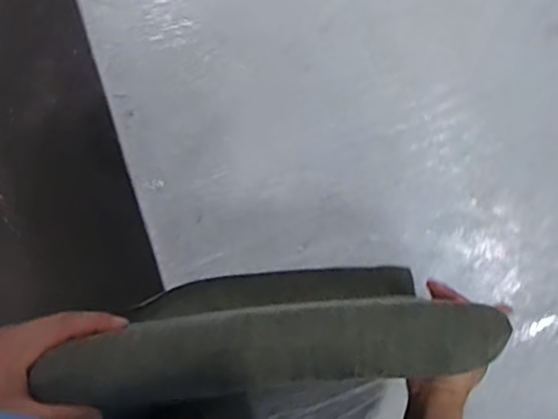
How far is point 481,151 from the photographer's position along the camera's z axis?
0.96m

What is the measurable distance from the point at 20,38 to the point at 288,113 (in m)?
1.04

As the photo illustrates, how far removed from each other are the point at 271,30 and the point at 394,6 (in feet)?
0.71

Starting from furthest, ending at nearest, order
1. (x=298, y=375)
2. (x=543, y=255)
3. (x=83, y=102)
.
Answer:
1. (x=83, y=102)
2. (x=543, y=255)
3. (x=298, y=375)

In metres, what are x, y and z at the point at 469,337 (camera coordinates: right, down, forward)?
(0.159, 0.107, 0.500)

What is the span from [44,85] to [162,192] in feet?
3.05

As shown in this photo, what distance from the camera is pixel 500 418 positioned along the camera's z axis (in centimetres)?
85.0

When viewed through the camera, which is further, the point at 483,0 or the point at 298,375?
the point at 483,0

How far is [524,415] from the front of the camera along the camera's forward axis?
845 millimetres

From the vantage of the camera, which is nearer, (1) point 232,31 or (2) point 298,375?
(2) point 298,375

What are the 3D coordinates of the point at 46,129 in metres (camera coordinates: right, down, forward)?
(-0.648, -0.224, 1.671)

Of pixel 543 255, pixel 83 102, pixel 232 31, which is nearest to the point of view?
pixel 543 255

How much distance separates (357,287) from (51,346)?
0.47 meters

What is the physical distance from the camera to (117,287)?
65.53 inches

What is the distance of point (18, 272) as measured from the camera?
5.397 feet

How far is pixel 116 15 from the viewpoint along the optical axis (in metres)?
1.02

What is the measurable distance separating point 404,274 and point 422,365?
393 mm

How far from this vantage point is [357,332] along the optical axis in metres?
0.49

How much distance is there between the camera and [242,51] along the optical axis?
39.31 inches

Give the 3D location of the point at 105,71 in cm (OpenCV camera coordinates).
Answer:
(-28.4, -22.6, 98.1)

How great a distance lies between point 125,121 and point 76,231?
0.82 m

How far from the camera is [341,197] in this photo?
92.9 cm

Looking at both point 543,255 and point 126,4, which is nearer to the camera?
point 543,255
